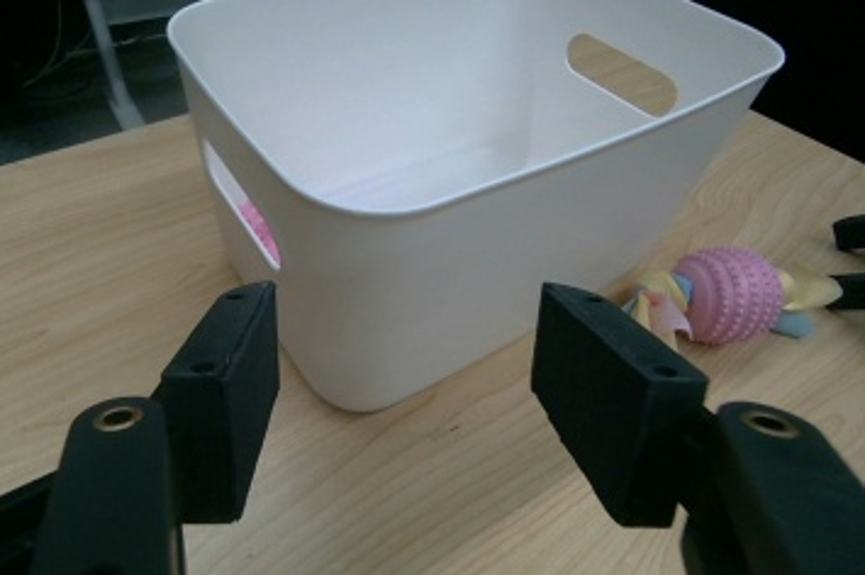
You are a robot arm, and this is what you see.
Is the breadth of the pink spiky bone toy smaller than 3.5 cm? No
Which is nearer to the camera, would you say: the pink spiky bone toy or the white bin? The pink spiky bone toy
